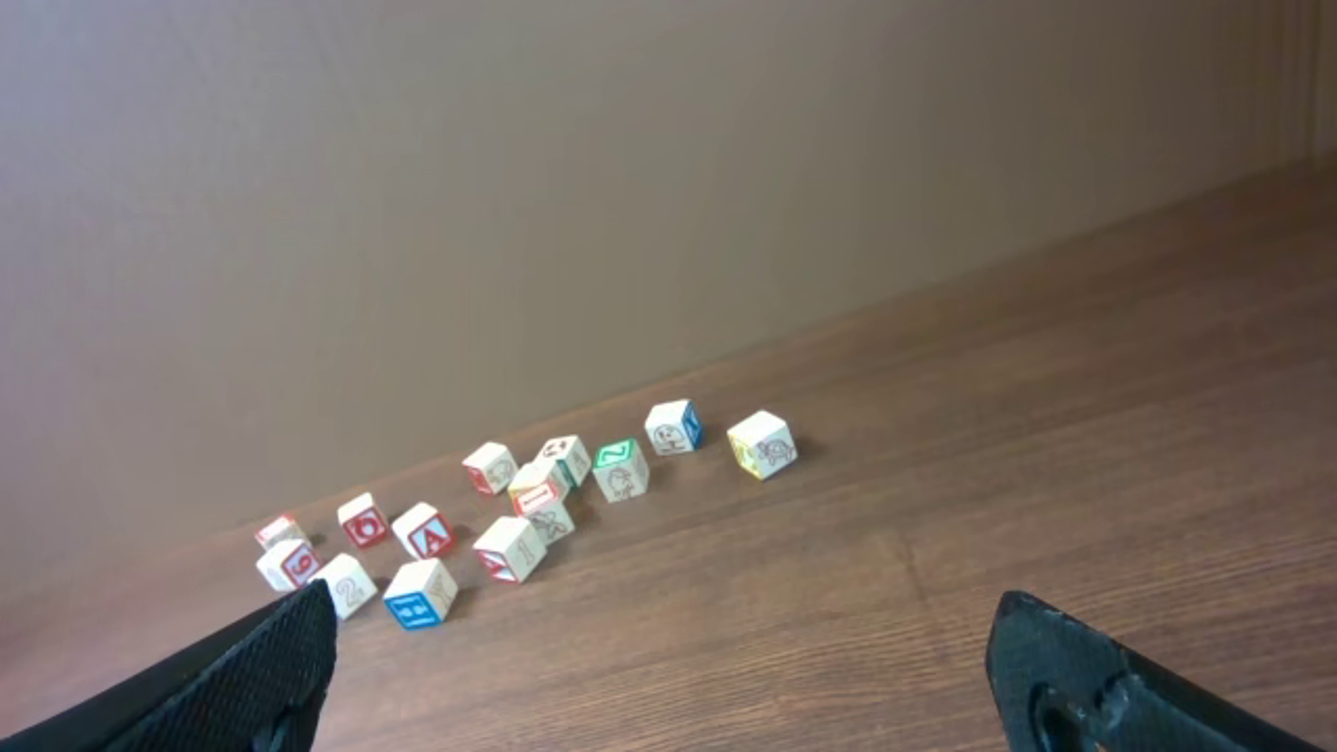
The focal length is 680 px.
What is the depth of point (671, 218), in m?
0.587
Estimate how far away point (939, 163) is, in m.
0.571
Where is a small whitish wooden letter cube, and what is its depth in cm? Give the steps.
Location: (759, 437)
Endpoints: (747, 418), (778, 470)
Size in pixels = sqrt((778 - 747)^2 + (470 - 418)^2) = 61 px
Actual size ≈ 4.0 cm
Depth = focal length * actual size / size in pixels = 680 * 4.0 / 61 = 44.6 cm
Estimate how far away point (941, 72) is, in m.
0.541
